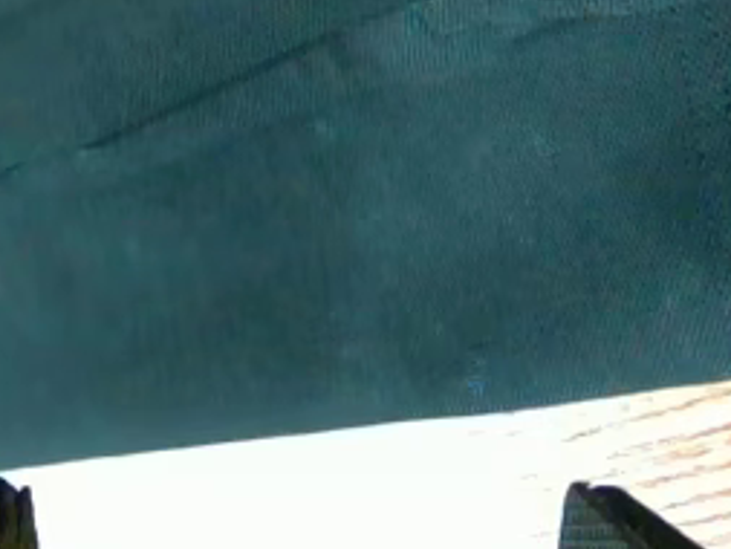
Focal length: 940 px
**Question:** distance from camera to the point at column 611, row 62?
Options: 10 centimeters | 22 centimeters | 15 centimeters
**Answer:** 15 centimeters

**Question:** I want to know how far the point at column 411, row 400 is from the camera.
Options: 38 centimeters | 18 centimeters | 4 centimeters | 9 centimeters
**Answer:** 18 centimeters

**Question:** Which one is more distant from the lens: the point at column 221, row 538 or the point at column 616, row 284?
Options: the point at column 616, row 284 | the point at column 221, row 538
**Answer:** the point at column 221, row 538

**Question:** Guess how far the point at column 1, row 131 is from the lens.
Options: 20 centimeters | 35 centimeters
**Answer:** 20 centimeters

**Question:** Which is farther from the spot the photo was taken from, the point at column 677, row 504 or the point at column 76, row 270?
Options: the point at column 76, row 270 | the point at column 677, row 504
**Answer:** the point at column 76, row 270

